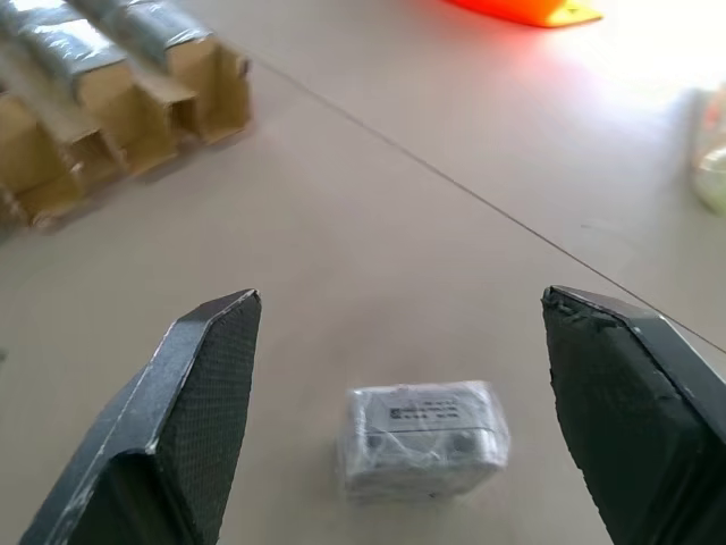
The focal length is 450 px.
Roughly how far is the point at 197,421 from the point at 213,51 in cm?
20.9

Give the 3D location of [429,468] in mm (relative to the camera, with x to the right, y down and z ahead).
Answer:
(19, 53, 119)

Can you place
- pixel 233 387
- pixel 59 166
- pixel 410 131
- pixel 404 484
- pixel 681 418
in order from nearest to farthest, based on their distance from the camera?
pixel 681 418, pixel 233 387, pixel 404 484, pixel 59 166, pixel 410 131

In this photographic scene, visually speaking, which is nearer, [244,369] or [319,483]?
[244,369]

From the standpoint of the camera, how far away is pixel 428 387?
0.132 metres

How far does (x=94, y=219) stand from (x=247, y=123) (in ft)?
0.327

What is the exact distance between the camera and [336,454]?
0.474 feet

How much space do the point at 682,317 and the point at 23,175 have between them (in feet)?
0.984

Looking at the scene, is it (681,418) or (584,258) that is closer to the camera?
(681,418)

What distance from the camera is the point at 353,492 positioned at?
0.432 feet

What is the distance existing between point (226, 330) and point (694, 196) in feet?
0.942

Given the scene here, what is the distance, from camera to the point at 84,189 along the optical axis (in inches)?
7.98

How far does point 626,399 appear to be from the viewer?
67 millimetres

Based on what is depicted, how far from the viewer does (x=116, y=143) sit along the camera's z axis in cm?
21.0

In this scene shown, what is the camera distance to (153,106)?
21.0cm

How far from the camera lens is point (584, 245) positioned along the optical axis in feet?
0.739

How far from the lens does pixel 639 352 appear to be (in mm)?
67

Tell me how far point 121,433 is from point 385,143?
0.756 feet

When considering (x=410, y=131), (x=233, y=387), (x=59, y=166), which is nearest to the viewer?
(x=233, y=387)

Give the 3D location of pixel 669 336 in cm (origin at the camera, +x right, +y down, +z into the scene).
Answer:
(4.7, 1.0, 6.7)

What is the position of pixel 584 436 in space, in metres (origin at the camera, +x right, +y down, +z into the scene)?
(0.041, 0.030, 0.079)

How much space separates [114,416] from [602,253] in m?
0.227

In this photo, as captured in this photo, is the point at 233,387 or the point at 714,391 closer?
the point at 714,391
